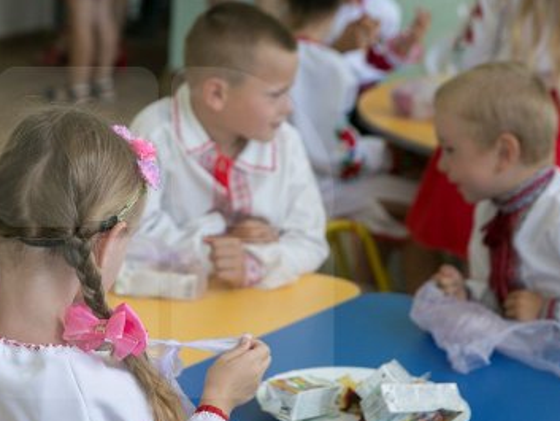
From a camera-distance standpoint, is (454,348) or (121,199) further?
(454,348)

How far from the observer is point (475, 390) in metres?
2.15

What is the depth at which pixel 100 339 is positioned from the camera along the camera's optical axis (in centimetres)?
158

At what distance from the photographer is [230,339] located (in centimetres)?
195

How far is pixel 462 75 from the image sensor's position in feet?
8.32

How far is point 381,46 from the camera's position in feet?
14.7

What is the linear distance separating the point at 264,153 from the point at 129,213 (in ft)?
3.73

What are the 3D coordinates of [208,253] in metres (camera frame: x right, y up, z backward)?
(-0.12, -0.07, -2.50)

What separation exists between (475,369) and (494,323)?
116 mm

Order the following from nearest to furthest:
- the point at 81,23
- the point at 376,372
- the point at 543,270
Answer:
1. the point at 376,372
2. the point at 543,270
3. the point at 81,23

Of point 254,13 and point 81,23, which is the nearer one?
point 254,13

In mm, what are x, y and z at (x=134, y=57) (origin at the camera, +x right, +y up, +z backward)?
(-741, 774, -7313)

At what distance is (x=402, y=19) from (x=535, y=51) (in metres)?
2.55

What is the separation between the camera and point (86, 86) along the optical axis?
5.68 m

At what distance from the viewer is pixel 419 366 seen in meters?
2.23

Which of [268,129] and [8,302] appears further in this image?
[268,129]

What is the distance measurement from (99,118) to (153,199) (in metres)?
0.96

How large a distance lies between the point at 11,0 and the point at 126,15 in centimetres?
60

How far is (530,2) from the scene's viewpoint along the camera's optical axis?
373 centimetres

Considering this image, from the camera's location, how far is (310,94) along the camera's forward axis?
394 cm

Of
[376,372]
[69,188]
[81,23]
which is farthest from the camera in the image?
[81,23]

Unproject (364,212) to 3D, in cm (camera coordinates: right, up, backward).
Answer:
(22, 0, -389)

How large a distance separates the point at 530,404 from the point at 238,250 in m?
0.60
